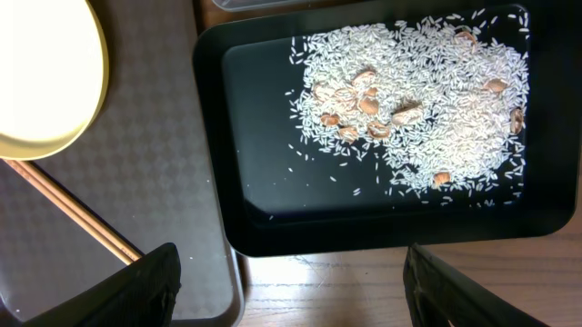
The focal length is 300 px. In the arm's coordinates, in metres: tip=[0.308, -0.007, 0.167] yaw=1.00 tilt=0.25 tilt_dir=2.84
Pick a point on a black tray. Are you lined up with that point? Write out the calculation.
Black tray: at (324, 221)
Where the gripper would land: (302, 164)
Gap right in the picture ~ 0.021 m
Gap up in the picture ~ -0.054 m
Picture right, in the arm's axes = (cos(yaw), sin(yaw)) = (cos(1.00), sin(1.00)) = (0.540, 0.841)
Picture up, in the arm's axes = (-sin(yaw), cos(yaw)) = (-0.841, 0.540)
Move = gap right * picture right + gap up * picture up = 0.021 * (0.540, 0.841) + (-0.054) * (-0.841, 0.540) = (0.057, -0.011) m
Target = tip + move = (0.308, -0.007) + (0.057, -0.011) = (0.365, -0.018) m
Distance to move = sqrt(0.057**2 + (-0.011)**2) = 0.058 m
Lined up (within 0.02 m)? 0.058 >= 0.02, so no
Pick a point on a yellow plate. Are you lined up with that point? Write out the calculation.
Yellow plate: at (51, 100)
Where the gripper would land: (302, 164)
Gap right in the picture ~ -0.236 m
Gap up in the picture ~ 0.058 m
Picture right, in the arm's axes = (cos(yaw), sin(yaw)) = (cos(1.00), sin(1.00)) = (0.540, 0.841)
Picture up, in the arm's axes = (-sin(yaw), cos(yaw)) = (-0.841, 0.540)
Move = gap right * picture right + gap up * picture up = -0.236 * (0.540, 0.841) + 0.058 * (-0.841, 0.540) = (-0.176, -0.167) m
Target = tip + move = (0.308, -0.007) + (-0.176, -0.167) = (0.132, -0.174) m
Distance to move = sqrt((-0.176)**2 + (-0.167)**2) = 0.243 m
Lined up (within 0.02 m)? 0.243 >= 0.02, so no
